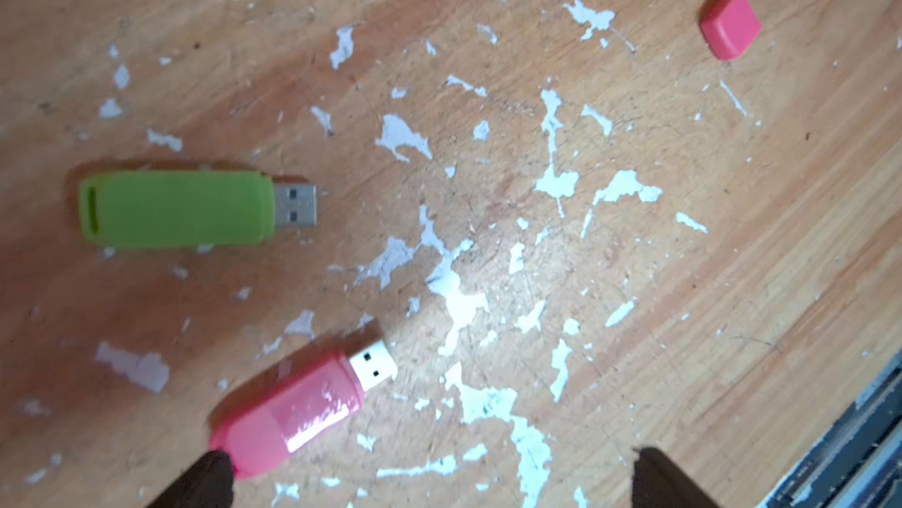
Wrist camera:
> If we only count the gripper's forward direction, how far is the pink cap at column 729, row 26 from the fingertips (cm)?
11.5 cm or so.
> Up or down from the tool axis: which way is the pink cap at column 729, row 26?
For pointing at the pink cap at column 729, row 26, the required vertical shift in the gripper's own frame is up.
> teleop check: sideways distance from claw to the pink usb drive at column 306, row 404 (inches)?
For the pink usb drive at column 306, row 404: 1.4 in to the left.
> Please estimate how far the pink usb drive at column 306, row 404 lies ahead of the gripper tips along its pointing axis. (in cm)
Estimated 2.9 cm.
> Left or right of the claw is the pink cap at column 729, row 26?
right
